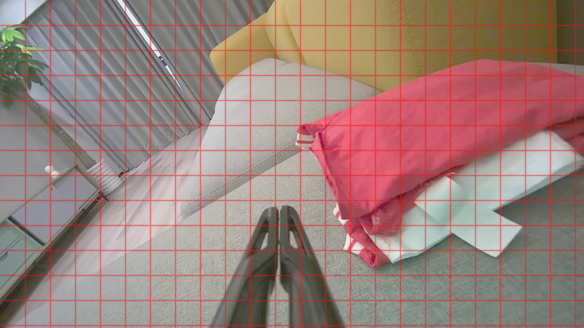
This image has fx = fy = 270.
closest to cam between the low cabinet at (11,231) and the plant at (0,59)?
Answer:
low cabinet
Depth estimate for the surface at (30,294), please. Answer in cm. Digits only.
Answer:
161
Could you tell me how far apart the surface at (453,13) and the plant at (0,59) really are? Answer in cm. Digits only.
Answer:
360
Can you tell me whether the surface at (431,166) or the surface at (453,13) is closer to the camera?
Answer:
surface at (431,166)
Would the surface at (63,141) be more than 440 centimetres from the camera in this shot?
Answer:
nope
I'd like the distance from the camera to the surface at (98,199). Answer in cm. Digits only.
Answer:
294
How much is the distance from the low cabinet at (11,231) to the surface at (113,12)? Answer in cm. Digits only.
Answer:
259
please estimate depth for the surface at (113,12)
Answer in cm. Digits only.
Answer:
305
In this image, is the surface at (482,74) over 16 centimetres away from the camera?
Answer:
yep
